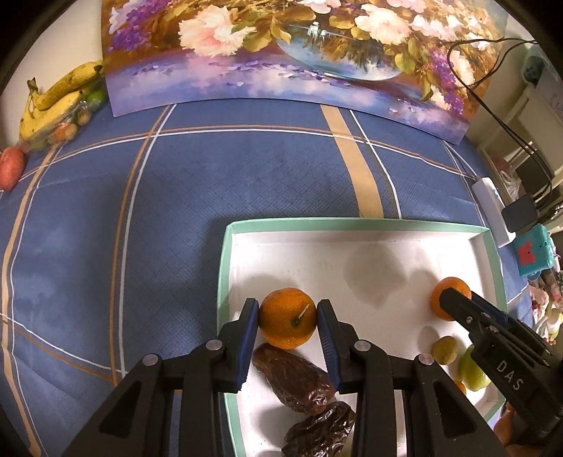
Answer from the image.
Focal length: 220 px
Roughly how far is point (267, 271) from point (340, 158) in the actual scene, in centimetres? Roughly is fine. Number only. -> 13
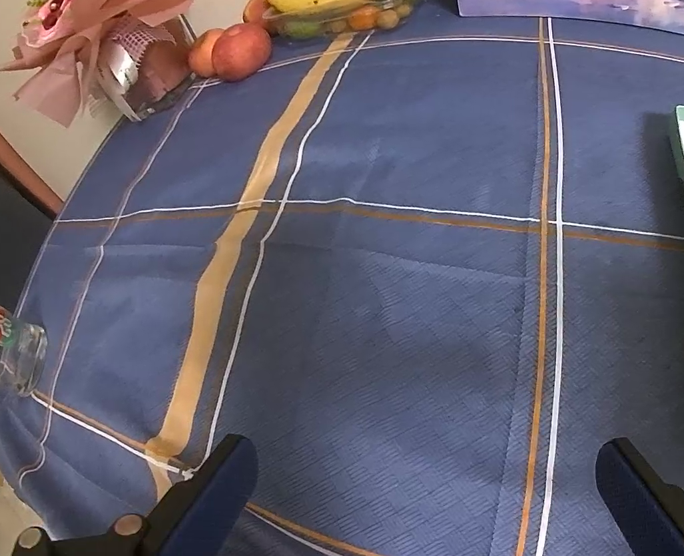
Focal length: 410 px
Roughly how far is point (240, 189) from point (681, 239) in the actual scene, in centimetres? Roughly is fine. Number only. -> 33
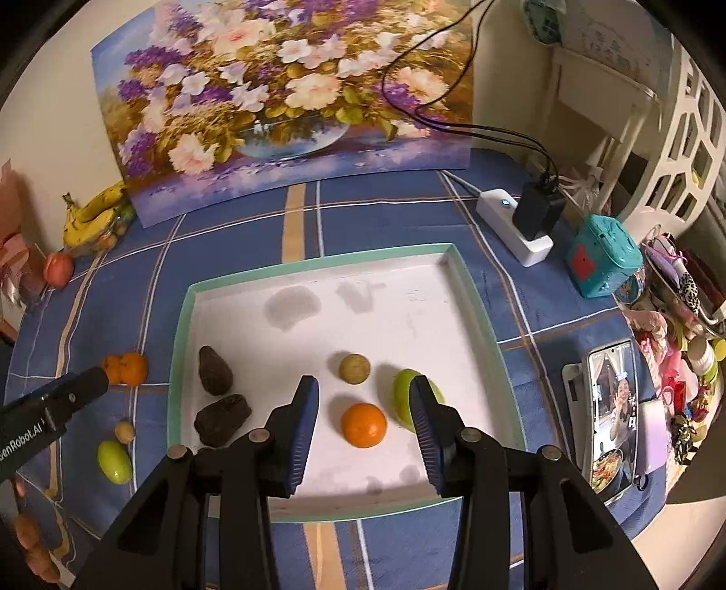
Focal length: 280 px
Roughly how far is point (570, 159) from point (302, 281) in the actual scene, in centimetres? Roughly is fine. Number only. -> 57
